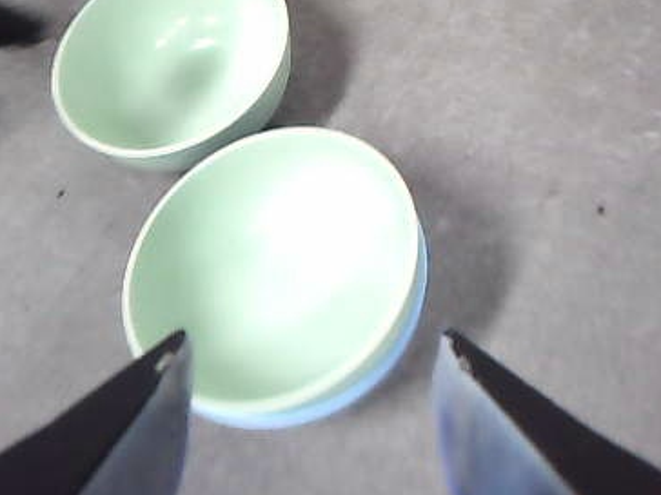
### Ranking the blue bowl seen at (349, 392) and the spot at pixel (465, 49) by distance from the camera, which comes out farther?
The spot at pixel (465, 49) is further away.

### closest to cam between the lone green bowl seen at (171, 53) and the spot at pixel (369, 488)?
That would be the spot at pixel (369, 488).

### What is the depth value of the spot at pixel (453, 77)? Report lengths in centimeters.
Close to 45.1 centimeters.

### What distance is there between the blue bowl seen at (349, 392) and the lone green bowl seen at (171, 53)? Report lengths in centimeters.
Just about 26.1 centimeters.

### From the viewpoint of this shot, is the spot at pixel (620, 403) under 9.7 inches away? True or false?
False

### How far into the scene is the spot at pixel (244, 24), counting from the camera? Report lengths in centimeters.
The depth is 47.1 centimeters.

